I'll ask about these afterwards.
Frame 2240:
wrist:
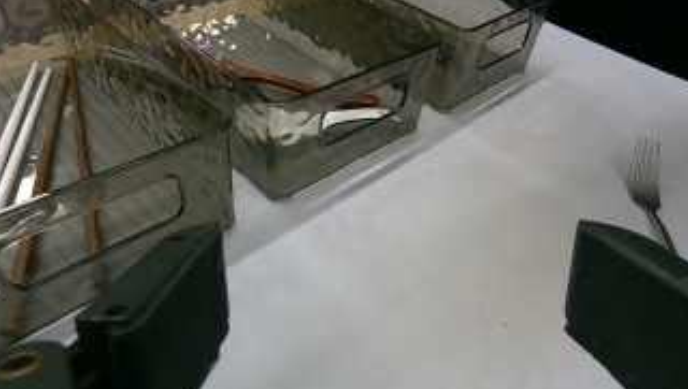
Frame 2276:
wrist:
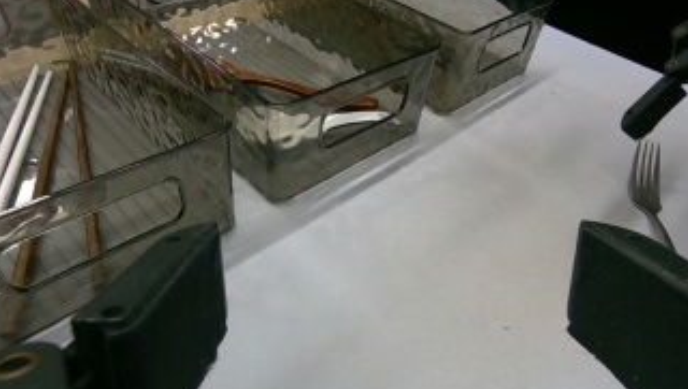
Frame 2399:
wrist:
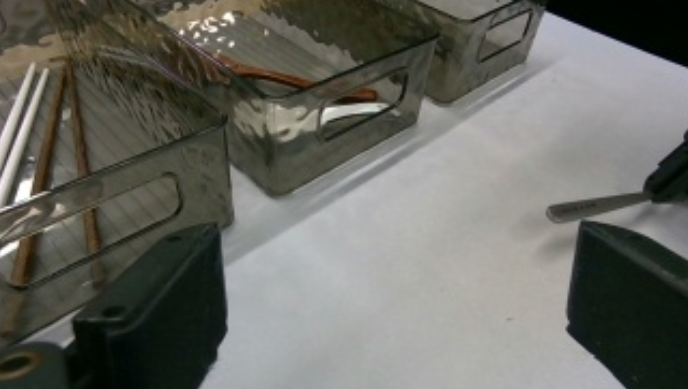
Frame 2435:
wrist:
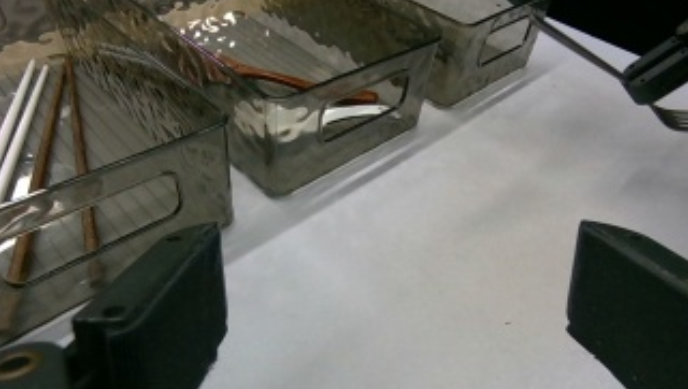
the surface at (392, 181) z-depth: 33.2 centimeters
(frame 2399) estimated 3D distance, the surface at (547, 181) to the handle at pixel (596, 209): 5.3 centimeters
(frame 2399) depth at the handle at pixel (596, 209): 29.8 centimeters
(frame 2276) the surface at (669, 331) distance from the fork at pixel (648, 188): 35.3 centimeters
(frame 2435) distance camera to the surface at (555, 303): 26.6 centimeters
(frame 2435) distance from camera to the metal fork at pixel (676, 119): 39.4 centimeters
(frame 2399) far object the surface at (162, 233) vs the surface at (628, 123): the surface at (628, 123)
